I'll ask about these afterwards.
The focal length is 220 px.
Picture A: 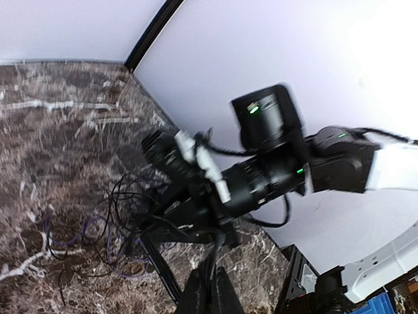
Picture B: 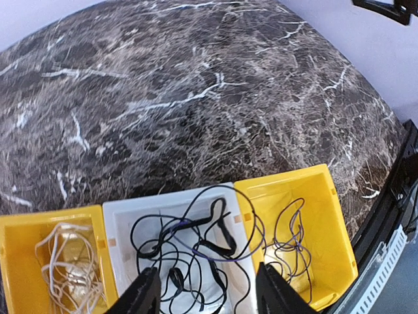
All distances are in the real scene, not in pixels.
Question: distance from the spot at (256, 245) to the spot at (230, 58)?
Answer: around 326mm

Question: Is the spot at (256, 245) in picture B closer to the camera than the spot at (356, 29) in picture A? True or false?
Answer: true

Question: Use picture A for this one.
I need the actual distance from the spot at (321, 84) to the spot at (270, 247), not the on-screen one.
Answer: around 390mm

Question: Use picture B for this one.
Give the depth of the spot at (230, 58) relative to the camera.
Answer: around 381mm

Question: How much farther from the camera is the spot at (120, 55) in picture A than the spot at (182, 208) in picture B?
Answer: 400mm

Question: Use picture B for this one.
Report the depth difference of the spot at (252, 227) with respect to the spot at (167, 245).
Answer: around -52mm

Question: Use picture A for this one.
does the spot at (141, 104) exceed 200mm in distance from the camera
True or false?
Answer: true

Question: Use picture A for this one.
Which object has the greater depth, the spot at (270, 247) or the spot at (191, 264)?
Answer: the spot at (270, 247)

